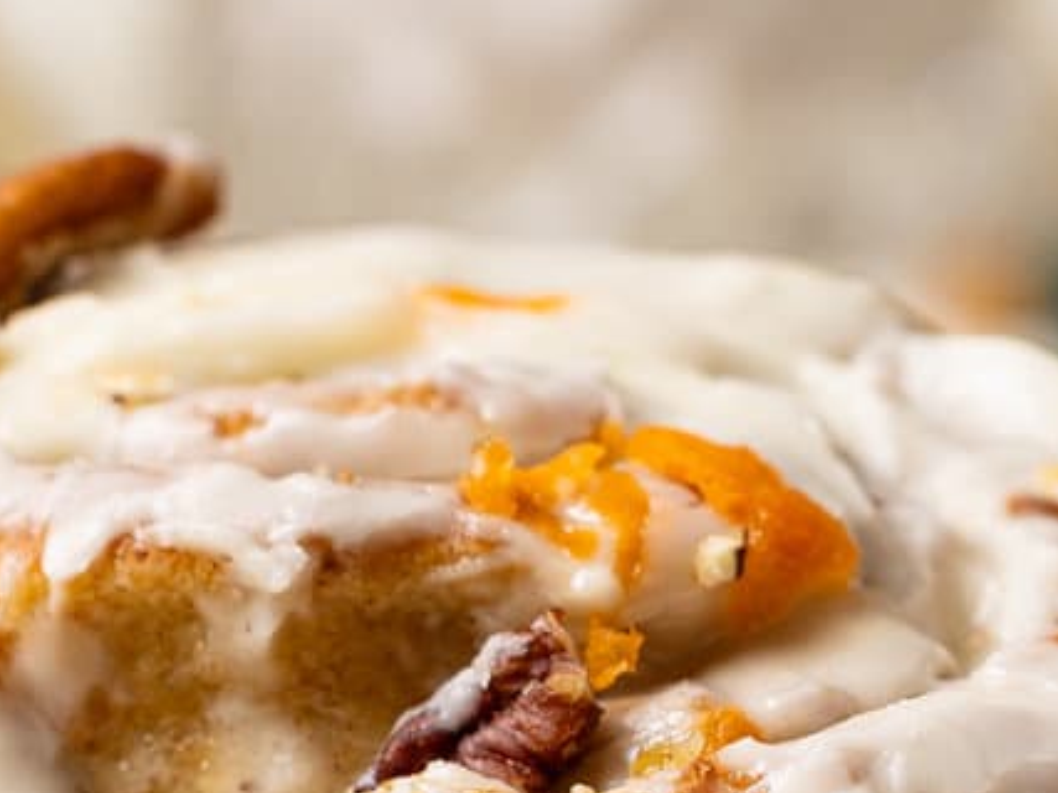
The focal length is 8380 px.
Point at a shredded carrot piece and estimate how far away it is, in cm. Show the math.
Location: (695, 467)
Edge pixels: (474, 462), (858, 556)
Apparent span = sqrt((858 - 474)^2 + (556 - 462)^2) = 395 px
Real span ≈ 1.8 cm
Distance = focal length * real span / apparent span = 8380 * 1.8 / 395 = 38.2 cm
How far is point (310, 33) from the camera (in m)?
0.83
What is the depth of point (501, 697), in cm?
37.1
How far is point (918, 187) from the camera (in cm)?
84.2
